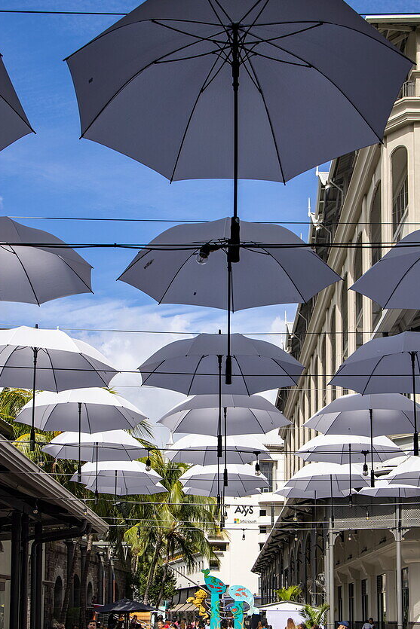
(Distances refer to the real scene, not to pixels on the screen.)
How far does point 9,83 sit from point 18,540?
1016cm

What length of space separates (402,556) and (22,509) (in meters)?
19.4

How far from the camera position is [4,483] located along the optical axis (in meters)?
16.0

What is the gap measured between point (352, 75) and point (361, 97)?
0.74 feet

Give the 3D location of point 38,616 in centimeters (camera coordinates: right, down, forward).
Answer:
(-340, 598, 1952)

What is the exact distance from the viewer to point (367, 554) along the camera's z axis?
38649 millimetres

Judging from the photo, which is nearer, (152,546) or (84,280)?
(84,280)

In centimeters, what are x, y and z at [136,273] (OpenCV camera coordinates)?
(-110, -63, 1502)

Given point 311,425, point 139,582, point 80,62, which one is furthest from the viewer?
point 139,582

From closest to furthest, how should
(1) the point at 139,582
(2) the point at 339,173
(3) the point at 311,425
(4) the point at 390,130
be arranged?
(3) the point at 311,425, (4) the point at 390,130, (2) the point at 339,173, (1) the point at 139,582

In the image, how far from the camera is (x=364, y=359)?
17.2m

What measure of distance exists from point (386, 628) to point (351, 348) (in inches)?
450

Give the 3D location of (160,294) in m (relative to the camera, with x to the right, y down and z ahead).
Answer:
(-0.77, -0.30, 15.29)

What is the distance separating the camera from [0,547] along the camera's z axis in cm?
3256

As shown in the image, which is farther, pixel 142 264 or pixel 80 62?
pixel 142 264

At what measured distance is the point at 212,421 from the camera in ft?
78.2

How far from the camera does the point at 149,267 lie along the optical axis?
14965 mm

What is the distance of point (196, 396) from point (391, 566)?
16.9 meters

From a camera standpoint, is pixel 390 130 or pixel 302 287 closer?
pixel 302 287

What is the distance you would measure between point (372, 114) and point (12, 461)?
23.7 ft

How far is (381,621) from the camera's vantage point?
3835 cm

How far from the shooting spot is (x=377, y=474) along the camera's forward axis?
31.9 m

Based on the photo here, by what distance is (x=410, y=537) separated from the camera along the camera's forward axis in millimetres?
33061
